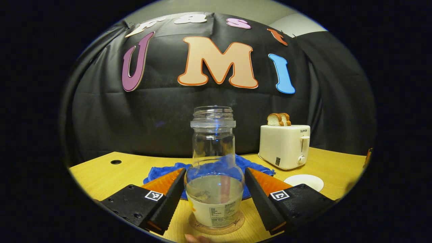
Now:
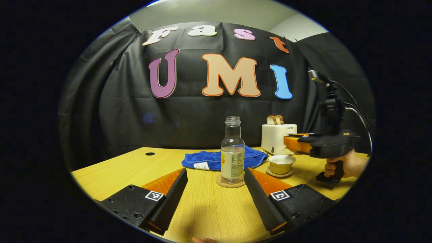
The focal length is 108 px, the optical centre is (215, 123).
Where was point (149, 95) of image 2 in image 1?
[119, 89]
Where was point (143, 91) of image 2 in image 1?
[113, 84]
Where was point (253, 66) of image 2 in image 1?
[248, 52]
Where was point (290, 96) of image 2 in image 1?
[293, 90]
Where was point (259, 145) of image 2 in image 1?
[256, 152]
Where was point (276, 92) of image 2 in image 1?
[277, 85]
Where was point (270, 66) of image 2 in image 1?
[269, 55]
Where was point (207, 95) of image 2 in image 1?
[185, 84]
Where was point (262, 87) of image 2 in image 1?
[260, 77]
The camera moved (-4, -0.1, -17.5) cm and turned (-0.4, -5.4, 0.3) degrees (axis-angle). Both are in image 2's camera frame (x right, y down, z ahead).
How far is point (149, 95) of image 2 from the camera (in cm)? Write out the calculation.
In image 1: (119, 89)
Lens distortion: too large to triangulate
Depth by eye: about 59.5 cm
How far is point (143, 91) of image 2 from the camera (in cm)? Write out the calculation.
In image 1: (113, 84)
Lens distortion: too large to triangulate
Depth by eye: about 58.4 cm
